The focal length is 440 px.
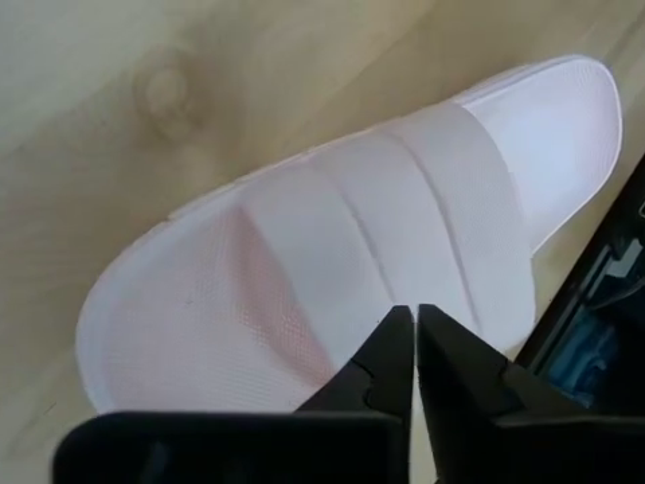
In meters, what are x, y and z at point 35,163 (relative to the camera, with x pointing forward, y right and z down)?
(0.122, -0.076, -0.021)

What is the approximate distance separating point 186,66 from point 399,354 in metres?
0.11

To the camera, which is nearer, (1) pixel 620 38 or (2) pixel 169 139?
(2) pixel 169 139

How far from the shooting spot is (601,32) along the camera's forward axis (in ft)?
0.82

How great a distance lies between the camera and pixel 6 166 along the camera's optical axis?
11.9 centimetres

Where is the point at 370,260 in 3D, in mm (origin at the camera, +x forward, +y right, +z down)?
(113, 13, 5)

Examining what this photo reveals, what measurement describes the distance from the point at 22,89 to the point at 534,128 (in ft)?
0.58

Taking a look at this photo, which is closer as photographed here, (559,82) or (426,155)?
(426,155)

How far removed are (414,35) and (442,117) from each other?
3.05 inches

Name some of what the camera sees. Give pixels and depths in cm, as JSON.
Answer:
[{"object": "pink slide", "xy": [358, 256], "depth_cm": 11.2}]

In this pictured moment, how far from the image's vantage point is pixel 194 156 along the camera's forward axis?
14.1 centimetres

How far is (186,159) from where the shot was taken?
0.14 metres

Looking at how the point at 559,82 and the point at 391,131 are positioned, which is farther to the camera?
the point at 559,82

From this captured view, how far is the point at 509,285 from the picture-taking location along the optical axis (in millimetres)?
132

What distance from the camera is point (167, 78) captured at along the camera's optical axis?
135mm

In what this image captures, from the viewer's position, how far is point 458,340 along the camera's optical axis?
3.08 inches

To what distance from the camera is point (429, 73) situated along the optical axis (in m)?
0.18
